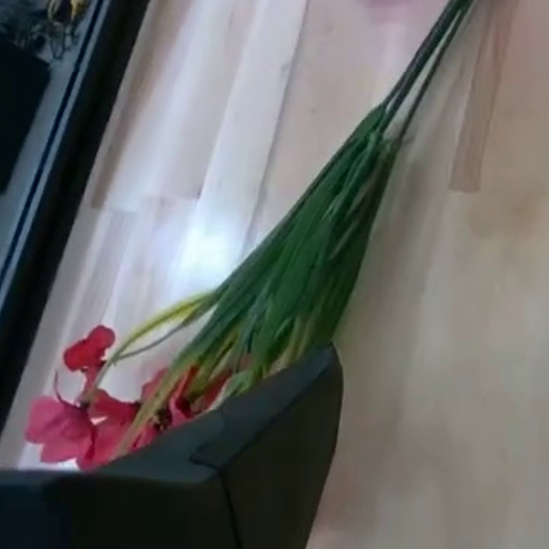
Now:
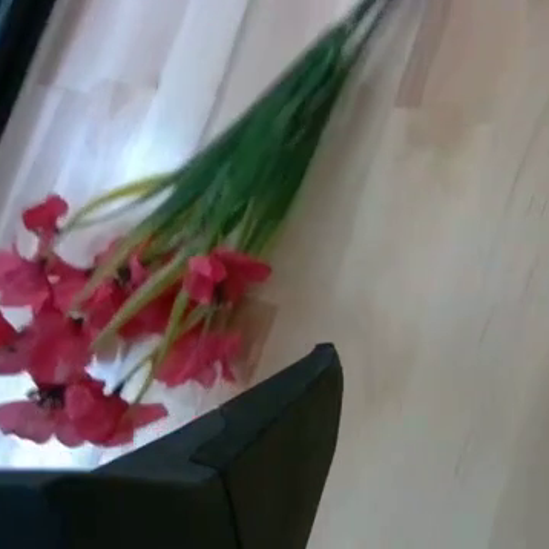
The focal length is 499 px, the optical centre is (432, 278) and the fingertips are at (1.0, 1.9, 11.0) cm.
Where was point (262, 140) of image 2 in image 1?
[306, 246]
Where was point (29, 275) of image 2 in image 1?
[72, 422]
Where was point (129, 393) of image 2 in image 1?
out of view
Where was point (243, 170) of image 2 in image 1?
[287, 283]
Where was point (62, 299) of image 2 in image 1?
[102, 450]
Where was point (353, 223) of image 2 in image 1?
[416, 330]
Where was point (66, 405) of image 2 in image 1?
out of view
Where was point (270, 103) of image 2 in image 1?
[311, 205]
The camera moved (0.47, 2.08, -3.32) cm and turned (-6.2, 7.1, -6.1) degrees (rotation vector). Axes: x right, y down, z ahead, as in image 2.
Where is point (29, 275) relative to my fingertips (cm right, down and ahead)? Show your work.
Match in image 1: (72, 422)
Lens distortion: small
Without the rotation = (72, 422) rotated by (6.2, -7.1, 6.1) degrees = (-34, 332)
Parallax in x = -34 - 29 = -63 px
Pixels from centre = -34 - 432 = -466 px
Depth = (focal length × move right - pixels from centre × move ahead) / parallax = (499 × 0.47 - (-466) × (-3.32)) / (-63) = (234.53 - 1547.12) / (-63) = -1312.59 / (-63) = 20.8 cm
Right of the camera ≈ -17.0 cm
Down from the camera ≈ -0.2 cm
From the fingertips = (right, down, depth) - fingertips = (-17.0, -0.2, 20.8) - (1.0, 1.9, 11.0) = (-18.0, -2.1, 9.8) cm
Between the fingers? no
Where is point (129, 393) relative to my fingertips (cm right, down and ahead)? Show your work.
Match in image 1: out of view, so can't triangulate
Depth ≈ 18.6 cm
Right of the camera = (x - centre x) × depth / focal length = (129 - 432) × 18.6 / 499 = -11.3 cm
Down from the camera = (y - centre y) × depth / focal length = (393 - 278) × 18.6 / 499 = 4.3 cm
From the fingertips = (right, down, depth) - fingertips = (-11.3, 4.3, 18.6) - (1.0, 1.9, 11.0) = (-12.3, 2.4, 7.6) cm
Between the fingers? no
